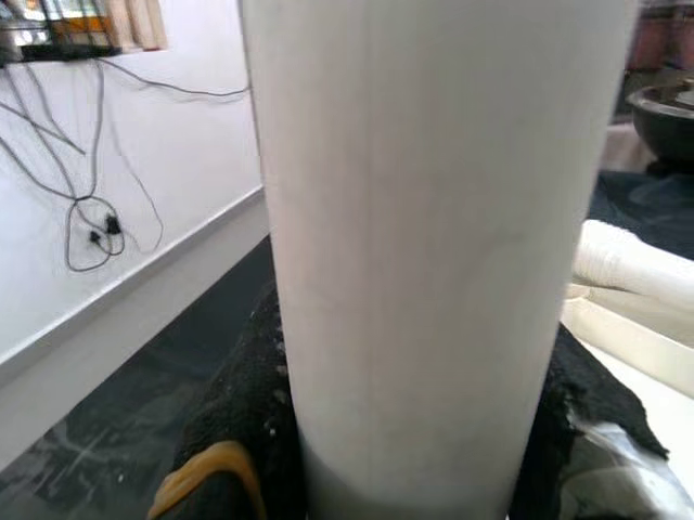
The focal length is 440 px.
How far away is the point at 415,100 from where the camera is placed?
4.7 cm

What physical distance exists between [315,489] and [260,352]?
2.1 cm

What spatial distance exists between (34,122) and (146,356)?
3.893 feet

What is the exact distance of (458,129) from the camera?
48mm

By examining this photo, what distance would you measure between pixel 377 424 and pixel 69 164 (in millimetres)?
1466

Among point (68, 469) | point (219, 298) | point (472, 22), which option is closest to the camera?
point (472, 22)

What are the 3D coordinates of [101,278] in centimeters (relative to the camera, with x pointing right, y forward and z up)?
(-81.3, 139.7, -5.7)

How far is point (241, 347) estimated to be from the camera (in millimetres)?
66

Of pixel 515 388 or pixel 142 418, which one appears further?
pixel 142 418

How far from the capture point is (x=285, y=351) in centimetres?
6.0

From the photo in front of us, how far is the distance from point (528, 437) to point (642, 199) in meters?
0.524

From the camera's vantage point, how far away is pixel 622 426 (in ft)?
0.187

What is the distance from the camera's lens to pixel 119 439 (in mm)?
219

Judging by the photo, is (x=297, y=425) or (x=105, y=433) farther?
(x=105, y=433)

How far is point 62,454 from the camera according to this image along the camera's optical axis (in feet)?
0.696

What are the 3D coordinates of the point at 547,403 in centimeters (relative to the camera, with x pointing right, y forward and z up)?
(2.7, 6.0, -2.0)

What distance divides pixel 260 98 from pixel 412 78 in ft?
0.068

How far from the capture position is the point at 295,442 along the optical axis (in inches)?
2.37

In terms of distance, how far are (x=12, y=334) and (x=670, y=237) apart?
144.4 centimetres

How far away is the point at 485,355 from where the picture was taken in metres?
0.056

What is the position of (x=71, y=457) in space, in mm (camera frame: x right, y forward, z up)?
(-137, 211, -95)

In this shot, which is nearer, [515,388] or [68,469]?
[515,388]

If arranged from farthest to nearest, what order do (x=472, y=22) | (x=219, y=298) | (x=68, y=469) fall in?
(x=219, y=298)
(x=68, y=469)
(x=472, y=22)
